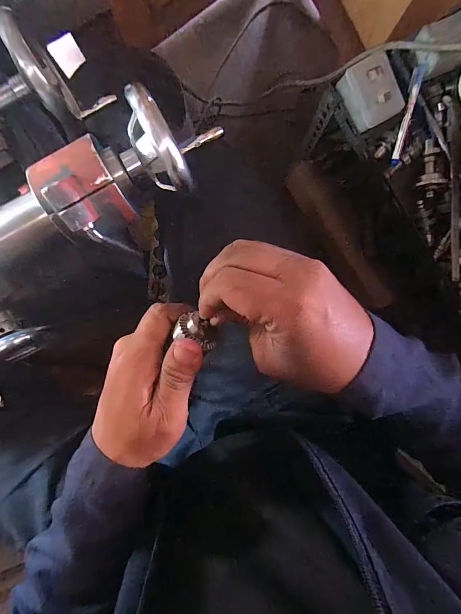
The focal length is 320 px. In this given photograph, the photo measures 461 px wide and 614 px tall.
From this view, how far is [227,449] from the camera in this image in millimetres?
334

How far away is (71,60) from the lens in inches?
27.15

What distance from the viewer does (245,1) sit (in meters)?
0.997

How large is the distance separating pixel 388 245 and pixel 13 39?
70.3cm

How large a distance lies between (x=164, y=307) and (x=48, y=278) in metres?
0.325

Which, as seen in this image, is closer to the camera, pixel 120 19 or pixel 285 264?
pixel 285 264

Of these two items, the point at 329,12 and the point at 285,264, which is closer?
the point at 285,264

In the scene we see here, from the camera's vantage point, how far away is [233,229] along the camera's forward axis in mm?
1199

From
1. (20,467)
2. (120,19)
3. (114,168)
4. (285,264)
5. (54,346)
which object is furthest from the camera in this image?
(120,19)

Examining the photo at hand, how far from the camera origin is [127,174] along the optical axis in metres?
0.285

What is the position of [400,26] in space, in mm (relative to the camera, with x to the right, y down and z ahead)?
(386, -640, 736)

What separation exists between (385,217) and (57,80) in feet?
2.109

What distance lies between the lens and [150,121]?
25.0 cm

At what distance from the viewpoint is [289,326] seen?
181 millimetres

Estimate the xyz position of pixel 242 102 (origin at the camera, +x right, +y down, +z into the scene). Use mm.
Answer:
(38, -671, 1063)

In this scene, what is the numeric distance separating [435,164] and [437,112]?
0.273 feet

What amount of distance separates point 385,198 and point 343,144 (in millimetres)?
145

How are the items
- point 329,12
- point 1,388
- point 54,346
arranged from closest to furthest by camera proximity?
point 1,388 → point 54,346 → point 329,12

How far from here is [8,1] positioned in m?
0.540

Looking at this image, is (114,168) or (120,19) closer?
(114,168)

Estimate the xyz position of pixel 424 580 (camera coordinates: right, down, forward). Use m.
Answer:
(0.098, 0.138, 0.165)

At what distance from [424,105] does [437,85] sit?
4.4cm

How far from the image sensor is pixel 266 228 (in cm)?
117.6
